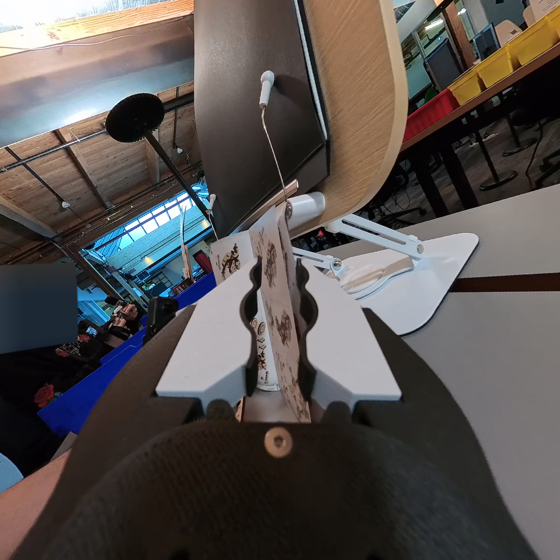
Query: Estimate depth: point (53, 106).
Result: 180.6 centimeters
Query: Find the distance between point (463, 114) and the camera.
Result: 116.0 centimeters
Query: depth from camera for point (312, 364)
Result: 7.1 centimeters
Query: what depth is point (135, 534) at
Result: 3.8 centimeters
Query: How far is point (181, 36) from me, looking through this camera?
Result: 227.3 centimeters
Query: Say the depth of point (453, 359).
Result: 15.6 centimeters
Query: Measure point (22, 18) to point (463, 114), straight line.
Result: 258.3 centimeters
